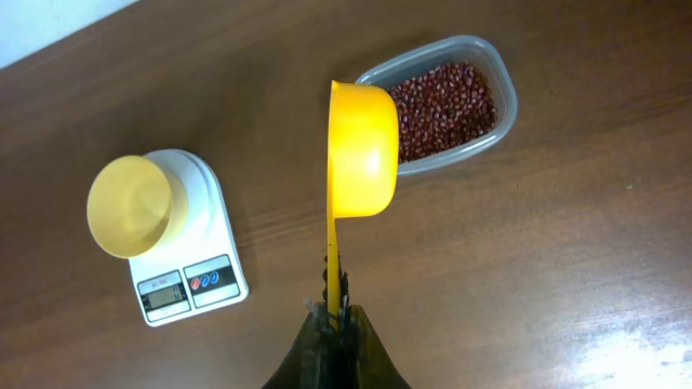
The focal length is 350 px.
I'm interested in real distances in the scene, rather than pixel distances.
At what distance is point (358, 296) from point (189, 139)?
31.9 centimetres

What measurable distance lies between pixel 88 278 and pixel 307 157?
1.233 feet

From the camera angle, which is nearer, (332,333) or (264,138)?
(332,333)

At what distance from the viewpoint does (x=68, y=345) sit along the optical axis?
1.661ft

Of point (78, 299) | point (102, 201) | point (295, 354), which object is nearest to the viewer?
point (295, 354)

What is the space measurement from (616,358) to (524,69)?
1.067ft

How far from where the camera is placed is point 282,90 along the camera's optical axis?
47.3 centimetres

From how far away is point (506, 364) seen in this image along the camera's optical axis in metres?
0.378

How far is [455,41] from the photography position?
1.153 ft

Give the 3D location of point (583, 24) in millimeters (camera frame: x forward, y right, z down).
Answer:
(398, 275, -194)

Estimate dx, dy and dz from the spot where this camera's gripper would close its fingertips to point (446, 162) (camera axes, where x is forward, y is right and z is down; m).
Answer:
(0.255, 0.103, -0.066)

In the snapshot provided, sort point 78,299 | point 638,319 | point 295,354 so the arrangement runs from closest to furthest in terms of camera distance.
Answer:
point 295,354
point 638,319
point 78,299

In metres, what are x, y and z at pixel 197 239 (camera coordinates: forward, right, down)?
(0.443, -0.184, 0.058)

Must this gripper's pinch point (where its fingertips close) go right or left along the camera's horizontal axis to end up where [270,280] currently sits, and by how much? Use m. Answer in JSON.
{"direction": "left", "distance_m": 0.092}

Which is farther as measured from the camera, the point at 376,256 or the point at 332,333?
the point at 376,256

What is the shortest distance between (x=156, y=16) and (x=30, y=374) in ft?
1.864

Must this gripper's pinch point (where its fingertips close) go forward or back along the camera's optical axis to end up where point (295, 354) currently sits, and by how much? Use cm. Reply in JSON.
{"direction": "back", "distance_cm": 2.9}

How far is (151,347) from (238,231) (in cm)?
20.2

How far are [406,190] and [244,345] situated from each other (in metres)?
0.283

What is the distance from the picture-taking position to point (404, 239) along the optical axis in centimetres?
41.6

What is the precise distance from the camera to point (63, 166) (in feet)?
1.788

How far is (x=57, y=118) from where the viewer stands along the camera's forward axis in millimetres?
558

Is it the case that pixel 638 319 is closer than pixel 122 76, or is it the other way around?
pixel 638 319

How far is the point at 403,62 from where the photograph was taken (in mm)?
362

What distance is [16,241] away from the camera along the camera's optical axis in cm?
54.9

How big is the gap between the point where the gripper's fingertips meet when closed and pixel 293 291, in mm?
361

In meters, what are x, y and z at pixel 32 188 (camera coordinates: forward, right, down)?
(0.554, -0.494, -0.008)
